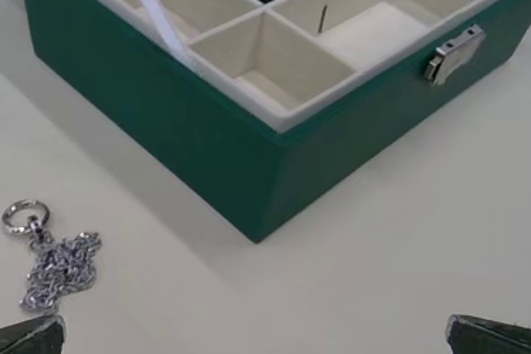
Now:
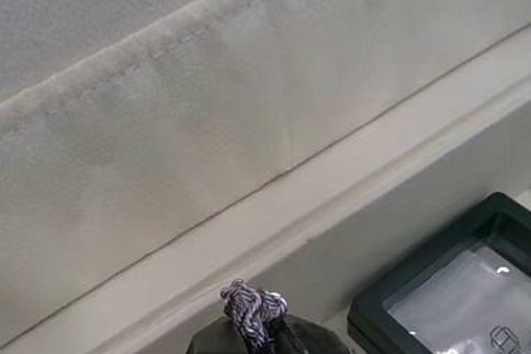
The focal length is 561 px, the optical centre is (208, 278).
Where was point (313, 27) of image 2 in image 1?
out of view
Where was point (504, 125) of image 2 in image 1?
out of view
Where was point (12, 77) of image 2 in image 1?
out of view
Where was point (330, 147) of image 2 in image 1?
out of view
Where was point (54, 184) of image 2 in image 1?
out of view
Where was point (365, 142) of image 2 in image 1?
out of view
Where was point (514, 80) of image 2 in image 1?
out of view
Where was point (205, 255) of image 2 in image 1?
out of view
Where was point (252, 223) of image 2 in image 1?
out of view
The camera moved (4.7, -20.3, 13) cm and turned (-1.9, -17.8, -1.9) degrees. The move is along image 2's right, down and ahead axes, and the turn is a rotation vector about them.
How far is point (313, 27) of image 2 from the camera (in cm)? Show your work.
Same point in image 1: out of view, so can't triangulate
Depth by eye ≈ 13.4 cm
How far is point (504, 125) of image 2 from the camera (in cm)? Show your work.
Same point in image 1: out of view, so can't triangulate
Depth by eye ≈ 17.0 cm
